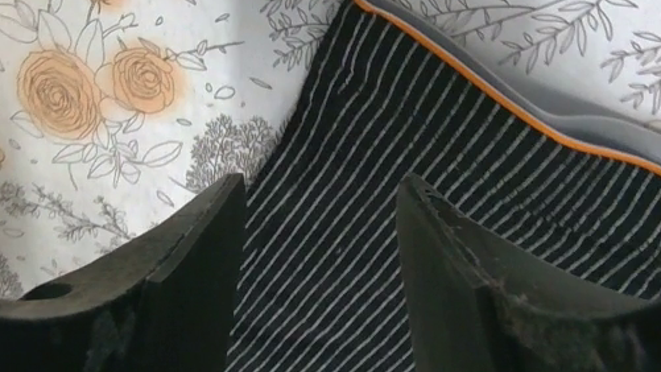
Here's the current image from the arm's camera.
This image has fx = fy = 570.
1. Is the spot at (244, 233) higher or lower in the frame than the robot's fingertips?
lower
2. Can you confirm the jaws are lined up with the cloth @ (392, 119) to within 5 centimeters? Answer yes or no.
yes
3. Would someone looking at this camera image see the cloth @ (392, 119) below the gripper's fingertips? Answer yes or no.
no
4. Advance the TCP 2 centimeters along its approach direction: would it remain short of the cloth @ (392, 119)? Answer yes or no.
yes
